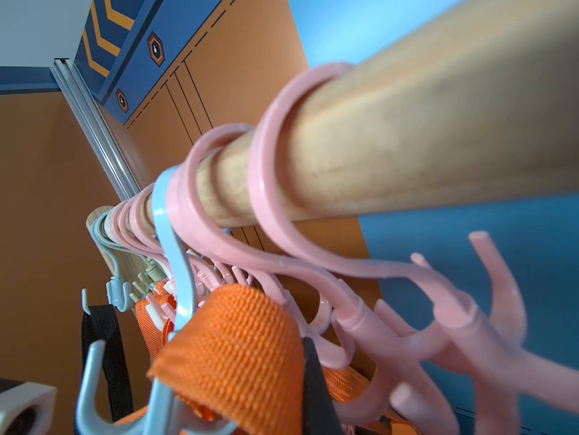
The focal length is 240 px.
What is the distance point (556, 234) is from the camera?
0.704 feet

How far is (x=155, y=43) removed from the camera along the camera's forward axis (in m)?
0.411

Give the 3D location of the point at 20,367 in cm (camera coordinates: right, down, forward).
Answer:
(-54.5, 28.3, 52.2)

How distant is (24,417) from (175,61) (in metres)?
0.428

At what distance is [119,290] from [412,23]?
0.461 meters

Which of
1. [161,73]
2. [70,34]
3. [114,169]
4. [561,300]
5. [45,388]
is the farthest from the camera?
[114,169]

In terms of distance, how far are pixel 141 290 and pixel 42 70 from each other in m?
0.609

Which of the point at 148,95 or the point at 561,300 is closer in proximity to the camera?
the point at 561,300

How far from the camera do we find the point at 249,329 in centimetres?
7.3

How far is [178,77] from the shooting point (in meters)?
0.412

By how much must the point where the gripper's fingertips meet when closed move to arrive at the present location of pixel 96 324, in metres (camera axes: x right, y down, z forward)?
(-0.262, 0.084, 0.243)

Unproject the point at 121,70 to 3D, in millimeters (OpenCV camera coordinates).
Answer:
(-341, -278, 503)

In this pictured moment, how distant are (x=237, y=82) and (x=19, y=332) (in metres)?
0.647

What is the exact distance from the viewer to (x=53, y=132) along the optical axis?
59.3cm

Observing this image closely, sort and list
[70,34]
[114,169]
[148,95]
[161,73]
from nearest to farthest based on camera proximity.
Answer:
[161,73] → [148,95] → [70,34] → [114,169]

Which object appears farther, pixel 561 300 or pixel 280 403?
pixel 561 300

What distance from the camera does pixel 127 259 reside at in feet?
1.198

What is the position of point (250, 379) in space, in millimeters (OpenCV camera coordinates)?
(-10, 39, 64)

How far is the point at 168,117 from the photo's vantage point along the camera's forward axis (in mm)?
474

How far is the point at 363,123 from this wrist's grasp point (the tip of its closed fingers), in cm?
8.4

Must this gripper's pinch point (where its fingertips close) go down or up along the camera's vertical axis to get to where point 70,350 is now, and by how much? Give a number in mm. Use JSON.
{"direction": "down", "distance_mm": 232}

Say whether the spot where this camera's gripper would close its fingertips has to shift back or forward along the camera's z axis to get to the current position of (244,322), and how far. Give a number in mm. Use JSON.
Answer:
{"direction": "back", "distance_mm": 21}

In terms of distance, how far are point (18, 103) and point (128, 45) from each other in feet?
1.064

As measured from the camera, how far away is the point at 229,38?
1.064ft

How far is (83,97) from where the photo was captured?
61.8 cm

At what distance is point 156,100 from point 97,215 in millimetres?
236
